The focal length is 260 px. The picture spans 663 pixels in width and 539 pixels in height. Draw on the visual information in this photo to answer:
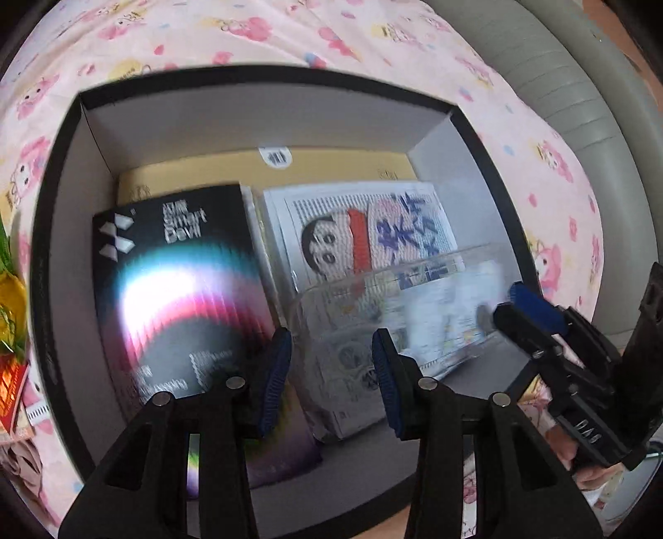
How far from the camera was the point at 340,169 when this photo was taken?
0.219 m

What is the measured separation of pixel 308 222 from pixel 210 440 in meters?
0.150

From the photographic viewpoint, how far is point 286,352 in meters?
0.098

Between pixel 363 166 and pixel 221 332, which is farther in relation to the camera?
pixel 363 166

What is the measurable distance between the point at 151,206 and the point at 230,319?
90mm

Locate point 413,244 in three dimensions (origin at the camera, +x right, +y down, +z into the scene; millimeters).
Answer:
(71, -25, 210)

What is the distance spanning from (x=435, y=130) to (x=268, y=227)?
0.184 m

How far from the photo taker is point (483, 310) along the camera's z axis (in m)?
0.173

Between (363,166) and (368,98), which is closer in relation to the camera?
(368,98)

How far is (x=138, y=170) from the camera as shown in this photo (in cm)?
14.7

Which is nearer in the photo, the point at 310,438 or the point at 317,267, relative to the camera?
the point at 310,438

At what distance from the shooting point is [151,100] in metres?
0.098

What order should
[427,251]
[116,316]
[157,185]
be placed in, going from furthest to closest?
[427,251] > [157,185] > [116,316]

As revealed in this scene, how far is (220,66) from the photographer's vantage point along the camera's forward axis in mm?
100

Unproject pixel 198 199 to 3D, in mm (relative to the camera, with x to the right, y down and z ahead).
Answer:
(-85, -47, 143)

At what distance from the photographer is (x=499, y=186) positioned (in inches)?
6.55

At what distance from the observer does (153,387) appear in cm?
10.9

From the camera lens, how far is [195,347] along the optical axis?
0.125m

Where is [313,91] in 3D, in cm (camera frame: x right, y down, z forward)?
(-1.1, -12.4, 14.1)

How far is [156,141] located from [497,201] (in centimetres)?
26.6

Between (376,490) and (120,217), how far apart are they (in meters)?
0.211

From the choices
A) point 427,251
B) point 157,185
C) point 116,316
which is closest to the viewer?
point 116,316

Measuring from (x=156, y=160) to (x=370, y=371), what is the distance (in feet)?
0.720
